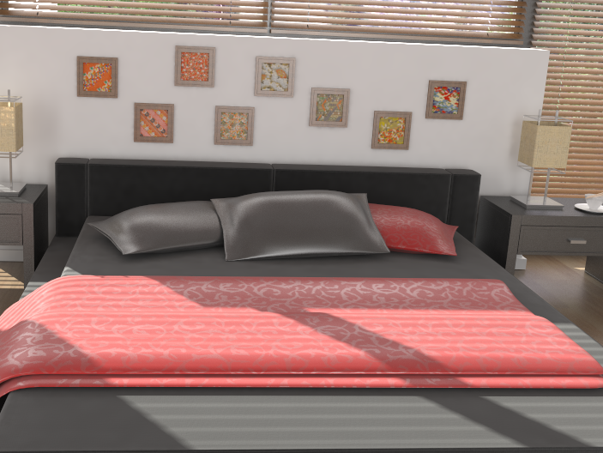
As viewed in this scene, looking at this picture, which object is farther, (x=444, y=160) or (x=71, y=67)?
(x=444, y=160)

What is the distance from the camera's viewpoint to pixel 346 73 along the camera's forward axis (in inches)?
154

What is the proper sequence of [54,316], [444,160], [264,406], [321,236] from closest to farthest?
1. [264,406]
2. [54,316]
3. [321,236]
4. [444,160]

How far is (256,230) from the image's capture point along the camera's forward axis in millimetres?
3215

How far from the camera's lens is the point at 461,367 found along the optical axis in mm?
2248

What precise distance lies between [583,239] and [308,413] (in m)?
2.37

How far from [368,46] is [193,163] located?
1.08 meters

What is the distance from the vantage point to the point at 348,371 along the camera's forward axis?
218 cm

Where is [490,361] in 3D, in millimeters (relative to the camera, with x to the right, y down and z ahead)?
(549, 393, 2287)

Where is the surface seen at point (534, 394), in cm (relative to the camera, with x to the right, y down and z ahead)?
(65, 47, 221)

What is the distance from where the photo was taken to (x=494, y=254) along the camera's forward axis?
3976mm

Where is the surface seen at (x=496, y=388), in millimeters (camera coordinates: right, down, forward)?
(550, 457, 2226)

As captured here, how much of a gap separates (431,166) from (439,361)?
6.60ft

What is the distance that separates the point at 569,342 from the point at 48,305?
169cm

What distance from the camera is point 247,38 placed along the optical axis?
3778mm

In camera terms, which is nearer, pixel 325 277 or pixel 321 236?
pixel 325 277

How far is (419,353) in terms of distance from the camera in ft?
7.49

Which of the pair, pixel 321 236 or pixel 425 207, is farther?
pixel 425 207

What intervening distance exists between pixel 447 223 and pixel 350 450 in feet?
7.65

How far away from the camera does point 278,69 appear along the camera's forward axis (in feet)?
12.6

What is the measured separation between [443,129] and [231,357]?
7.55ft

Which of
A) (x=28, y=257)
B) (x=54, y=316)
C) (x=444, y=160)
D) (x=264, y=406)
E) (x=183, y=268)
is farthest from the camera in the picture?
(x=444, y=160)

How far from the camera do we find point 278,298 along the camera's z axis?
270 centimetres
